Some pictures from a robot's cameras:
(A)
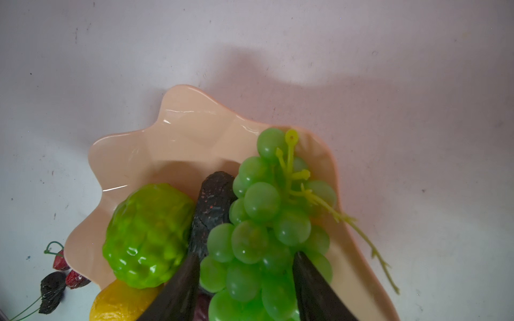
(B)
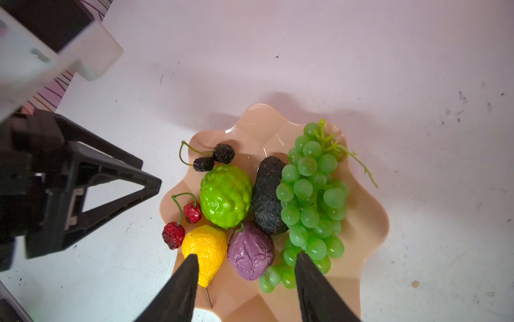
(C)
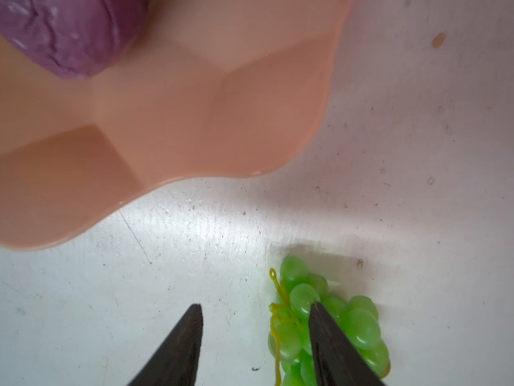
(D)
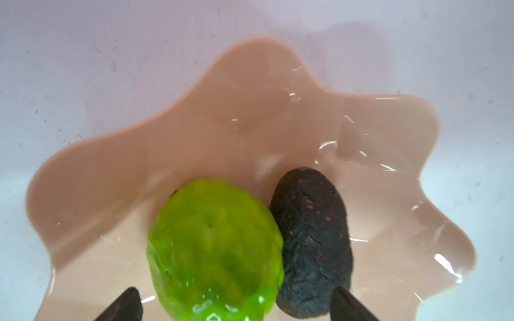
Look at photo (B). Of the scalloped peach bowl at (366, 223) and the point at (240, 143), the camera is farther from the point at (240, 143).
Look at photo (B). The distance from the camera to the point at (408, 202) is 220 millimeters.
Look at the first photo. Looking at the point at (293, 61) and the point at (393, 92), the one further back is the point at (293, 61).
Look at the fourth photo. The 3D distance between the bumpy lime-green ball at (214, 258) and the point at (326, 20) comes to 173 millimeters.
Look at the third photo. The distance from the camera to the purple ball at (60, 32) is 70 millimeters.
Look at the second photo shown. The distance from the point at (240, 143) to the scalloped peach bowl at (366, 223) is 176 millimeters.
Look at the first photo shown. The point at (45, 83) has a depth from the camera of 291 millimeters.
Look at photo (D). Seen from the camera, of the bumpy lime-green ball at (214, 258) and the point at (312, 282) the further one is the point at (312, 282).
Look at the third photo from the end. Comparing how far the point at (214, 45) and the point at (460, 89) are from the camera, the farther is the point at (214, 45).
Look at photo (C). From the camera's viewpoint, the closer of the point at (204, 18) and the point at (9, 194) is the point at (9, 194).
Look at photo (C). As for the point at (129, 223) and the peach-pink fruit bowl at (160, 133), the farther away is the point at (129, 223).
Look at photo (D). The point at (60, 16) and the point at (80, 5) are 13 millimeters apart.
